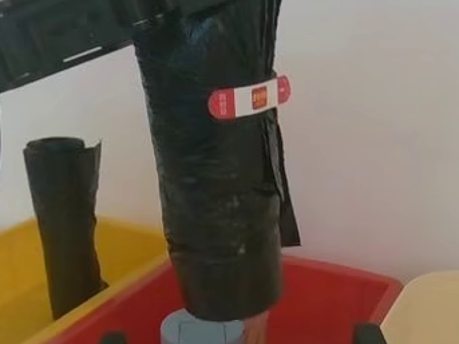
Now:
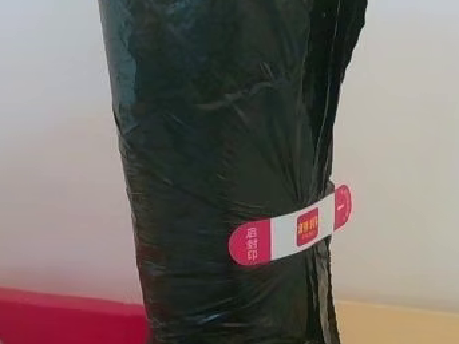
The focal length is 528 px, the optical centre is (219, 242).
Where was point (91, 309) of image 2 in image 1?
[329, 271]
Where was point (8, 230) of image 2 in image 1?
hidden
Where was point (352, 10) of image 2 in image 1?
on the gripper
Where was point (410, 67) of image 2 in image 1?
out of view
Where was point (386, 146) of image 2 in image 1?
out of view
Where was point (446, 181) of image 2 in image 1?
out of view
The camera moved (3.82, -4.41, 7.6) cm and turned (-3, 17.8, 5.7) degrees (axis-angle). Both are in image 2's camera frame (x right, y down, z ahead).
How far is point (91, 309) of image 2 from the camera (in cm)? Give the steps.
Same point in image 1: (329, 271)
Lens distortion: small
Without the rotation = (329, 271) rotated by (3, -17.8, -5.7) degrees = (164, 240)
Disparity in x = 164 − 91 = 73 px
Pixels from centre = 164 − 219 = -55 px
Depth = (focal length × move right − pixels from centre × move ahead) / disparity = (528 × 3.82 − (-55) × 7.6) / 73 = (2016.96 − (-418)) / 73 = 2434.96 / 73 = 33.4 cm
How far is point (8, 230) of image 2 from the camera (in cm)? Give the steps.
Same point in image 1: hidden, so can't triangulate
Estimated depth ≈ 37.6 cm
